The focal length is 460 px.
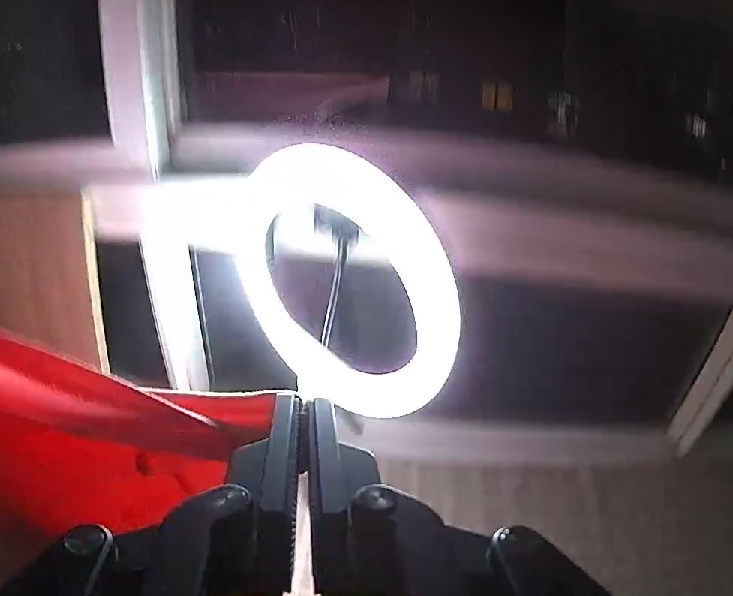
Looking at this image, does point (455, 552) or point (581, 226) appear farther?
point (581, 226)

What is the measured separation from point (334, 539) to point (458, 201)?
0.45m

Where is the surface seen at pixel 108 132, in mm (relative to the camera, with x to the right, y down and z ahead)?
(-317, -209, 487)

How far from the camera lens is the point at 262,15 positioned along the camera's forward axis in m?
0.46

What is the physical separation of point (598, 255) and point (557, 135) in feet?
0.49

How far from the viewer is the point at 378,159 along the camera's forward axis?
52.3cm

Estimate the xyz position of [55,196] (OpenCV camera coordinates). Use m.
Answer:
(-0.388, -0.130, 0.479)

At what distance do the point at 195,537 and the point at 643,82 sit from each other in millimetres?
604

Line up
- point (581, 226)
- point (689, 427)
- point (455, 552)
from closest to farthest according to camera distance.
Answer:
point (455, 552)
point (581, 226)
point (689, 427)

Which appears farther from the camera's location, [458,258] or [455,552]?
[458,258]

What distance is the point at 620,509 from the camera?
0.62m

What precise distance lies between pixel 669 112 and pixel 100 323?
0.81 meters

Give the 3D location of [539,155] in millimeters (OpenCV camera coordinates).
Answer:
(208, -164, 502)

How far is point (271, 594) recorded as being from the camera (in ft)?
0.22

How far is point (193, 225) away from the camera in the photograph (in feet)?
1.68

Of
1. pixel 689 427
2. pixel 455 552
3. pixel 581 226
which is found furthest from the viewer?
pixel 689 427

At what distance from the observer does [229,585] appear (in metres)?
0.07

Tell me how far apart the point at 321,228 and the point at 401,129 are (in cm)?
15.9

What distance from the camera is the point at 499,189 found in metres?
0.52

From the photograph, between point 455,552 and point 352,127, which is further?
point 352,127

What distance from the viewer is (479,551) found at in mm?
73

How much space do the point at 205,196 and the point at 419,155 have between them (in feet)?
0.82

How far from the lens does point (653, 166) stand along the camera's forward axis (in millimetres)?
492
